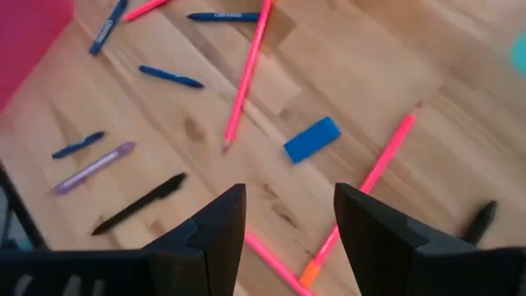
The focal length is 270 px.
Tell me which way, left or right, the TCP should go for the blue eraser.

right

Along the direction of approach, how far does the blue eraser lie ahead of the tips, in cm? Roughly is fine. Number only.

13

